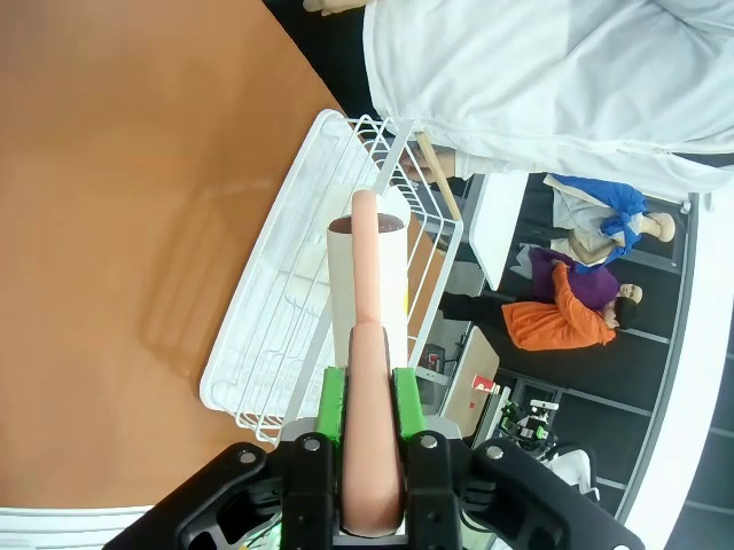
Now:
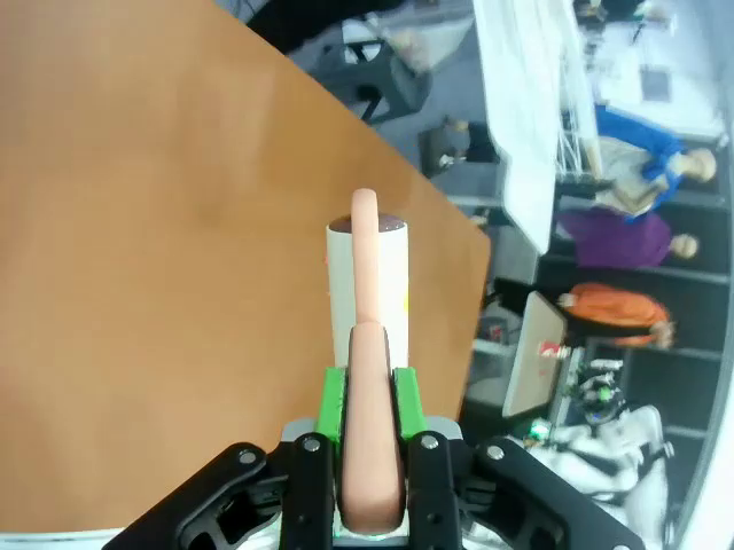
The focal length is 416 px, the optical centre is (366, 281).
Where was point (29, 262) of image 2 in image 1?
[7, 205]
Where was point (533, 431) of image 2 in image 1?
hidden
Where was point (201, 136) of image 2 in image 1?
[206, 110]
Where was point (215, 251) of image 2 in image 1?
[196, 231]
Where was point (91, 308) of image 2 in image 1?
[61, 267]
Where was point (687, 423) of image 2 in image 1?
[608, 475]
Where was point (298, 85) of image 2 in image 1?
[307, 80]
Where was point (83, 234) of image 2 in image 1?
[68, 186]
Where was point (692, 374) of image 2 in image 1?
[619, 426]
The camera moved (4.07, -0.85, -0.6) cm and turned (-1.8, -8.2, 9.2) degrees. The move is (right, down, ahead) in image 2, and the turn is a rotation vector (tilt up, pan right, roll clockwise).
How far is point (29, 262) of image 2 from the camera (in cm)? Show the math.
Same point in image 1: (7, 205)
Lens distortion: too large to triangulate
Depth ≈ 27.2 cm
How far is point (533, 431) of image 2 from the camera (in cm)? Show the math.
Same point in image 1: hidden, so can't triangulate
Depth ≈ 229.0 cm
